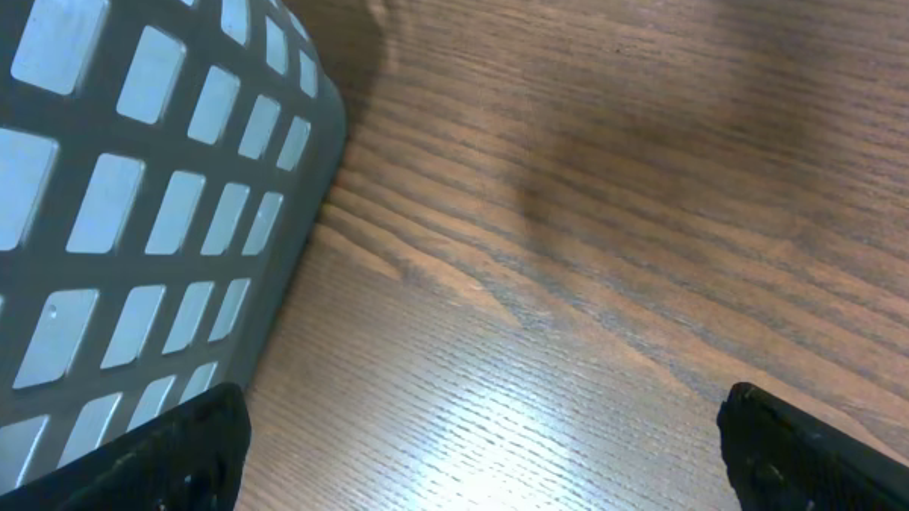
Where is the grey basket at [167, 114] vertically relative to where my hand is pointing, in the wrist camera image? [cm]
Moving 4.5 centimeters up aligns it.
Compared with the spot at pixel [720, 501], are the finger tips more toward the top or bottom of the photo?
The finger tips are nearer the top of the photo than the spot at pixel [720, 501].
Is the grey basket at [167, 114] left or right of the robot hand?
Confirmed: left.
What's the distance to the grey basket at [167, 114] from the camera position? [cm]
Roughly 12.8 centimeters.
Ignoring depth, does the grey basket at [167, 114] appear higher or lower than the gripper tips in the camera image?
The grey basket at [167, 114] is higher in the camera image.
